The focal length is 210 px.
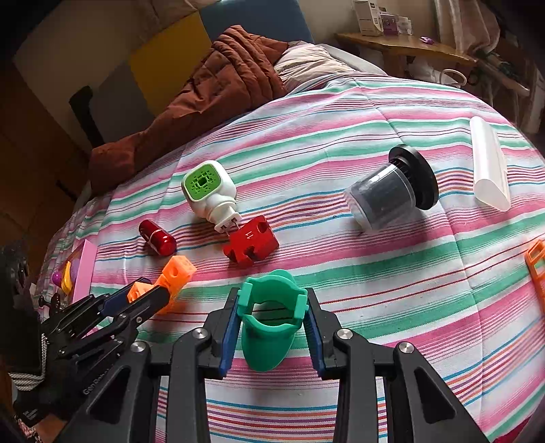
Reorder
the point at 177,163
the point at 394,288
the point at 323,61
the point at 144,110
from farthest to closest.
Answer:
1. the point at 144,110
2. the point at 323,61
3. the point at 177,163
4. the point at 394,288

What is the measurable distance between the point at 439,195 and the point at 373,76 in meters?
0.319

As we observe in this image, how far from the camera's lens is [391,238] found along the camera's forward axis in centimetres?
14.9

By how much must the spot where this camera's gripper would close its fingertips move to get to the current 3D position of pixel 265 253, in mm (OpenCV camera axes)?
(-6, -24, 46)

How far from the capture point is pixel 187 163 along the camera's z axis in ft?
0.973

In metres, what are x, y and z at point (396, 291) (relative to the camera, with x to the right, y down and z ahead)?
(0.091, 0.038, 0.128)

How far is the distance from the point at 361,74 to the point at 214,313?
0.462 metres

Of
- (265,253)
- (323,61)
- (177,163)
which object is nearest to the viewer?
(265,253)

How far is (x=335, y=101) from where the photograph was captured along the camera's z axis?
0.857ft

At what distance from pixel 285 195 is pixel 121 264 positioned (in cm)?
23.9

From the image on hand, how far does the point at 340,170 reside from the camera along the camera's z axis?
0.201 metres

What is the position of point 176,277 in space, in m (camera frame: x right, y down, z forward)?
(-0.079, 0.032, 0.160)

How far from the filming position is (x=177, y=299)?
18.3cm

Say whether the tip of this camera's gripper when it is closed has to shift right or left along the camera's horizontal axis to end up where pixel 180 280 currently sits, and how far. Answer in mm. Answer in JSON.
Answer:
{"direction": "left", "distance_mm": 76}

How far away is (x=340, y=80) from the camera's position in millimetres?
294

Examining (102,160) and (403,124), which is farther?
(102,160)

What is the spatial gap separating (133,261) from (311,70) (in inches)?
19.05

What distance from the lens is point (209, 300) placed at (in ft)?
0.569

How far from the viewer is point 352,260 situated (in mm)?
152

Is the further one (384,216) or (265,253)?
(265,253)

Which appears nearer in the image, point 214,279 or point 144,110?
point 214,279

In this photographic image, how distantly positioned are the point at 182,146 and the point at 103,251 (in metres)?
0.239

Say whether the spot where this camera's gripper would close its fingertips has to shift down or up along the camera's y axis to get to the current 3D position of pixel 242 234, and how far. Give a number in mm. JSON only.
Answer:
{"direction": "up", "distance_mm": 40}

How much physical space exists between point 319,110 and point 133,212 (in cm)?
33.5

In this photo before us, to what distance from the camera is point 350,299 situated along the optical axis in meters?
0.138

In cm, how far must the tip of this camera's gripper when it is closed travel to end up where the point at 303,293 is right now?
3.3

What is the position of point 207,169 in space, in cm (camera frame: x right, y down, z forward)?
(-6.5, -7.1, 20.0)
